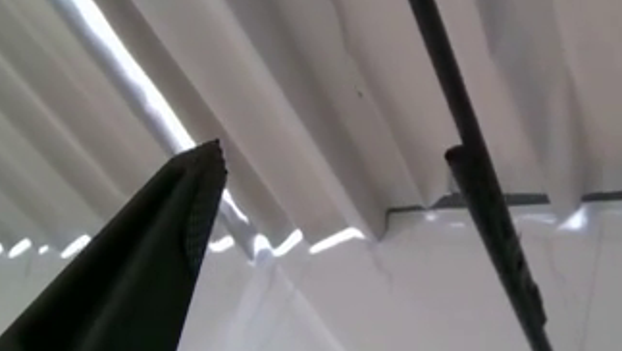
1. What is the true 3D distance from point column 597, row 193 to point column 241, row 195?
Looks like 38.0 in.
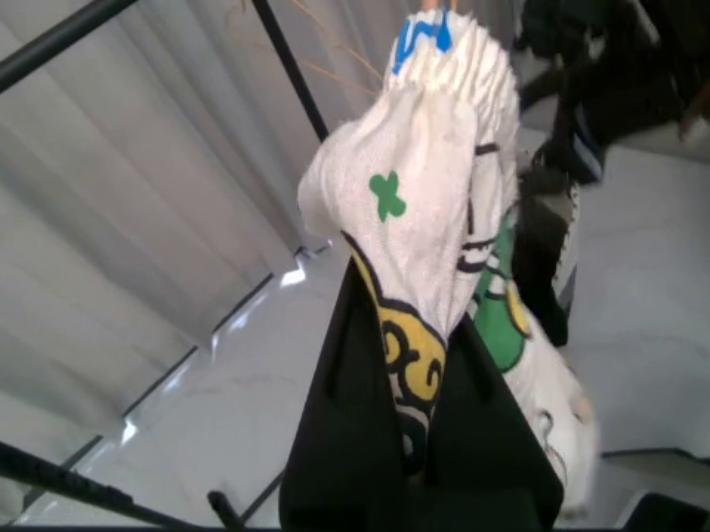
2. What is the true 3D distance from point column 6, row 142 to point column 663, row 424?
Looks like 65.2 in.
